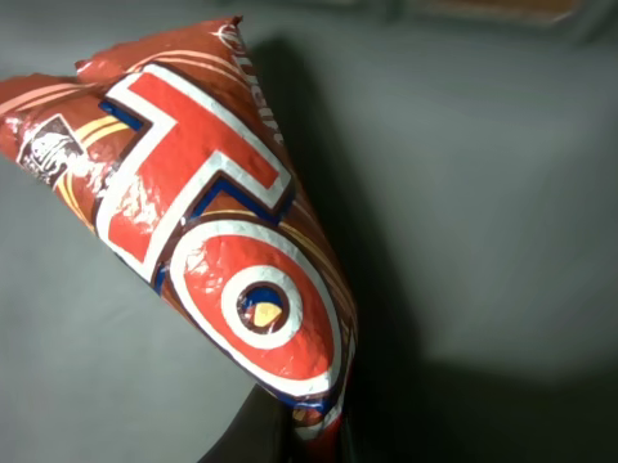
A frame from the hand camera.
camera to pixel x=267, y=91 distance pls
9.6 centimeters
Between pixel x=13, y=368 and pixel x=475, y=133, what's closest to the camera?
Pixel x=475, y=133
Could you estimate how far pixel x=107, y=441 is from the camera?
10.4 centimeters
need distance pixel x=267, y=91 to pixel x=484, y=82
4.7 centimeters
